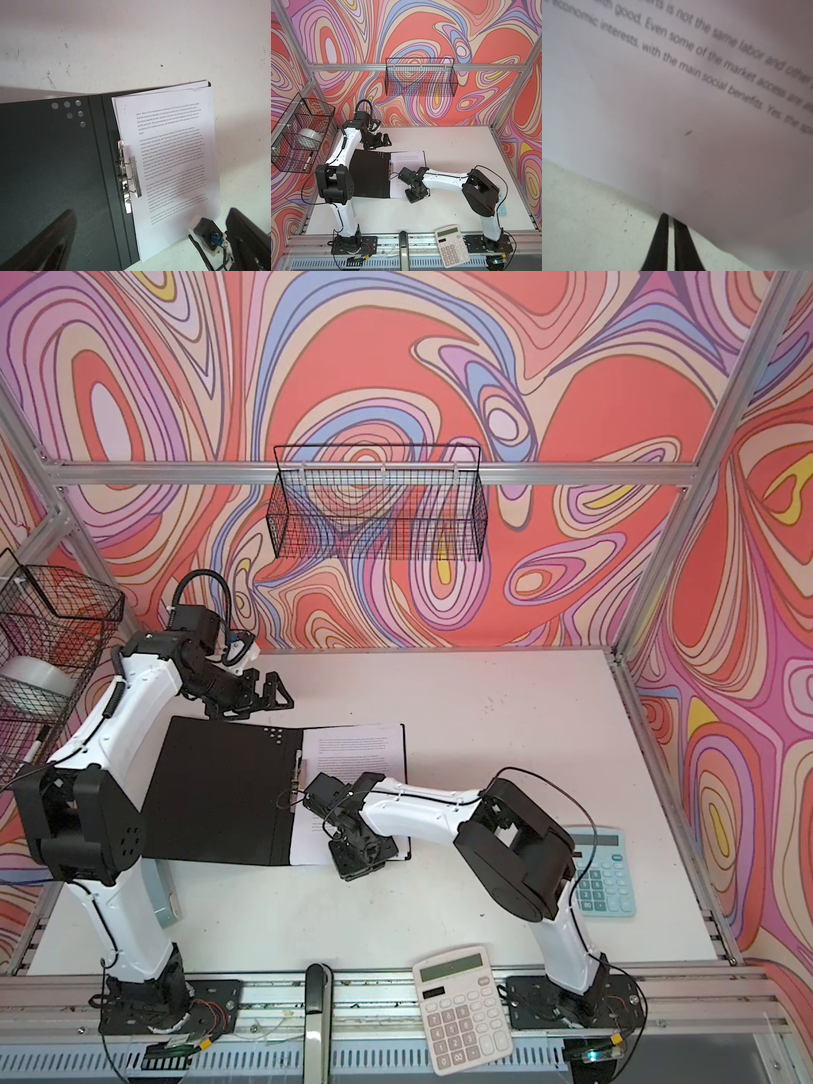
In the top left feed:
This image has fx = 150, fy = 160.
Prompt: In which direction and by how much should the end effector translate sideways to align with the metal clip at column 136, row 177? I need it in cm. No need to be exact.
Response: 2 cm to the left.

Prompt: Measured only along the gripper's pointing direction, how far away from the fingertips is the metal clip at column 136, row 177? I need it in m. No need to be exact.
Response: 0.14 m or so.

